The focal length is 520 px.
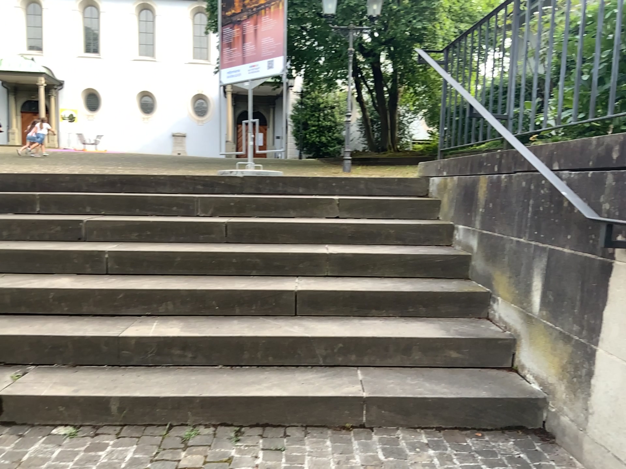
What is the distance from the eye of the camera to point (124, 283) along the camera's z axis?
2904 millimetres

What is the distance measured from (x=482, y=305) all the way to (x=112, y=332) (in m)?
1.85

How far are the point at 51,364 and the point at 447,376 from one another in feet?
5.89

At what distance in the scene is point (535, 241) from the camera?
2268 millimetres

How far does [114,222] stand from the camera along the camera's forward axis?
3.44m

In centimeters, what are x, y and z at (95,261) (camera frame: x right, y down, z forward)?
(-125, 16, 309)

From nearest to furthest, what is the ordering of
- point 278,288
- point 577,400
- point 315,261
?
1. point 577,400
2. point 278,288
3. point 315,261

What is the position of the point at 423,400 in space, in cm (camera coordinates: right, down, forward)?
(48, 69, 218)

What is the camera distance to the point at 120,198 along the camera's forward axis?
386cm

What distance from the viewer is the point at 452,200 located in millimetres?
3367

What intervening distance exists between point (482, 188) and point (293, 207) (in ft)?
4.37

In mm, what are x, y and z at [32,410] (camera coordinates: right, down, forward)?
(-1137, 724, 2158)

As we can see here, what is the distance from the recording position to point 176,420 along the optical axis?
7.02 feet

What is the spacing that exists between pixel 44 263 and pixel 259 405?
1707mm

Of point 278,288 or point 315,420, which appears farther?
point 278,288

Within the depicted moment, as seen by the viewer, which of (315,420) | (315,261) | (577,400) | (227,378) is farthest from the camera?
(315,261)

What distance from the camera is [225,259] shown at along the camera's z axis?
3104 millimetres

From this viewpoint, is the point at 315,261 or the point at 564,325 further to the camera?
the point at 315,261

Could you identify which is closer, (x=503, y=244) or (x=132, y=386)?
(x=132, y=386)

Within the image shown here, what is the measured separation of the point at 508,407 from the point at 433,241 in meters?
1.34

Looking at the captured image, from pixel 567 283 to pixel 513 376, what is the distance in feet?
1.78

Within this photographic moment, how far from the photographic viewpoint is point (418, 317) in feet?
8.55

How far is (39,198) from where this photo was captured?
385 centimetres
